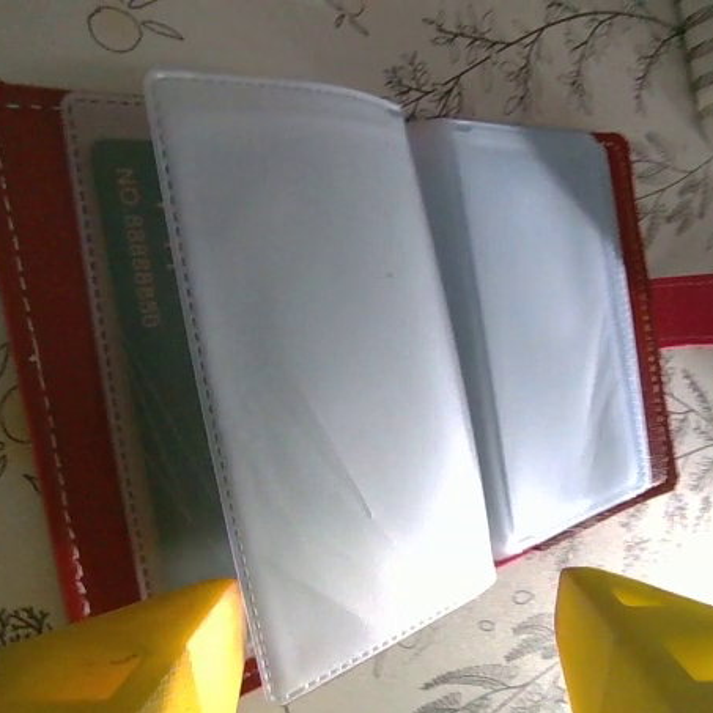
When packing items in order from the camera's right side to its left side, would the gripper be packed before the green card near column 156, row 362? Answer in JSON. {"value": "yes"}
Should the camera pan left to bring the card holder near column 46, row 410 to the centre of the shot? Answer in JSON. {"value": "yes"}
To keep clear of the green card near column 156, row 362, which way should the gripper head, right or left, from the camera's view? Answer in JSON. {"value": "right"}
